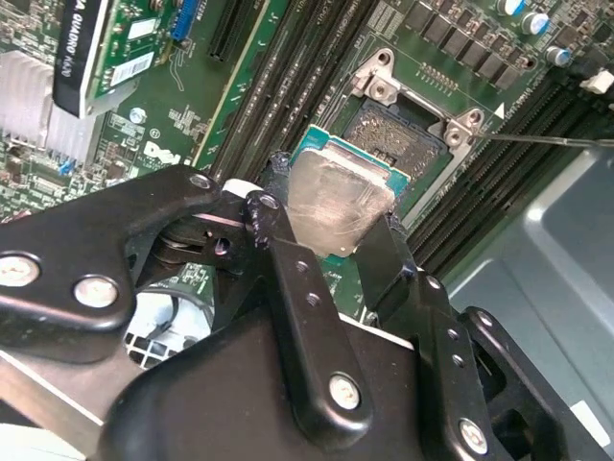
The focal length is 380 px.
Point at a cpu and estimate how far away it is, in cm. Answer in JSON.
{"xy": [340, 197], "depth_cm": 14.5}
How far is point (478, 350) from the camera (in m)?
0.106
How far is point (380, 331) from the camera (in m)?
0.092
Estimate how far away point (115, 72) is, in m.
0.123
